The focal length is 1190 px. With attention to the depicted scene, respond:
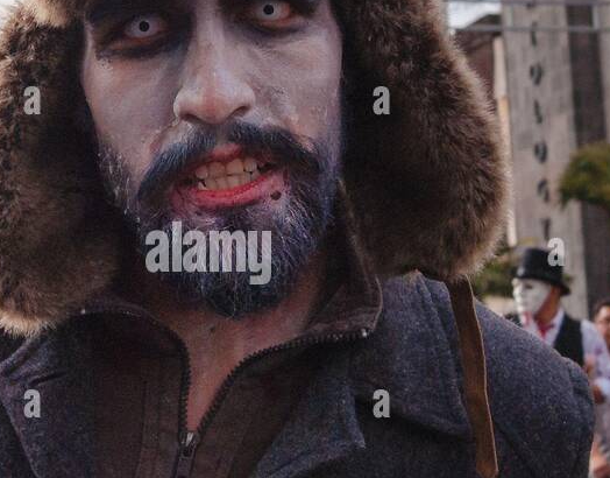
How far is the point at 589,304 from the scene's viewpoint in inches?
1146

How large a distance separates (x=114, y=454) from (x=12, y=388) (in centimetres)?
19

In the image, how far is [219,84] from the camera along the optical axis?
156 cm

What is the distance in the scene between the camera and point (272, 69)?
1.63 m

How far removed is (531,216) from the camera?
31.8m

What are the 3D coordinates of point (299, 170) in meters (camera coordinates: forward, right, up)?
(1.62, -0.01, 0.09)

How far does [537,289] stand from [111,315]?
5.72 m

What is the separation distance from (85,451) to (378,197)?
64cm

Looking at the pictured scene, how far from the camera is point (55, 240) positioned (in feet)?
5.59

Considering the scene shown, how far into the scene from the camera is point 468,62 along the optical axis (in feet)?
6.49

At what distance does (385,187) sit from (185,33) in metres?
0.45

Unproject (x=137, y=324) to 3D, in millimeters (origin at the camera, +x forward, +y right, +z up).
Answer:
(1686, -238, -122)

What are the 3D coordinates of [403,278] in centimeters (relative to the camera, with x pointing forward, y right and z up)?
(188, 15, -6)

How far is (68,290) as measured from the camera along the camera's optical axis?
1.67 meters

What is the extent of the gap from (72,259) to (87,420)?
0.82 feet

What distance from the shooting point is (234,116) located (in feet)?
5.14

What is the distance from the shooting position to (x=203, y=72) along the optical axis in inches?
62.0

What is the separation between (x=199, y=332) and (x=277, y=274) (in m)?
0.19
